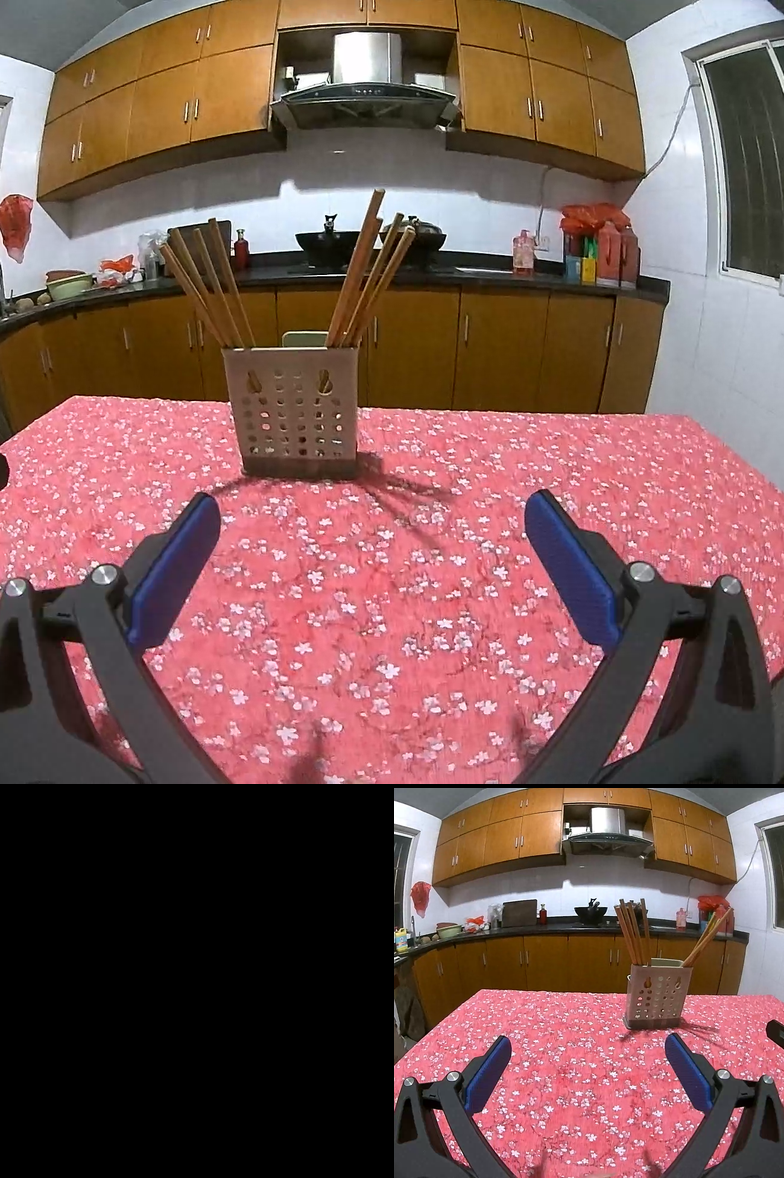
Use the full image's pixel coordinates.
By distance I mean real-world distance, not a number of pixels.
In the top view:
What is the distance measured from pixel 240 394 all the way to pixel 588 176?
242.8 centimetres

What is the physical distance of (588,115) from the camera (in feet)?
4.427

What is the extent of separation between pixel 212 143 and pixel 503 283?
156.2cm

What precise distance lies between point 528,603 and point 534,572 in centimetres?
3.4

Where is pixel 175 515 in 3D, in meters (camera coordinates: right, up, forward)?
(-0.208, -0.120, 0.299)

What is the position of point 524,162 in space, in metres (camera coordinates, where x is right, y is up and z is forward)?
(0.788, 1.335, 1.775)

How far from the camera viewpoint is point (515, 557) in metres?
0.279

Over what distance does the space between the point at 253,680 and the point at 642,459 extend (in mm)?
516

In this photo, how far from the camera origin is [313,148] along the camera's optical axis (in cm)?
169.2

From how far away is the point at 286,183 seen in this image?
1753mm

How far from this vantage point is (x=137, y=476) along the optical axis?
348mm

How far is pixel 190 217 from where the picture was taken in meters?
1.757

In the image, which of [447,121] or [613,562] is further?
[447,121]

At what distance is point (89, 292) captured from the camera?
4.972 feet

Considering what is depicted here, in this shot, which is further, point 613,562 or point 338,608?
point 338,608

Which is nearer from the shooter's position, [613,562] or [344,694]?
[613,562]

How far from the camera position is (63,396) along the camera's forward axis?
4.183 feet
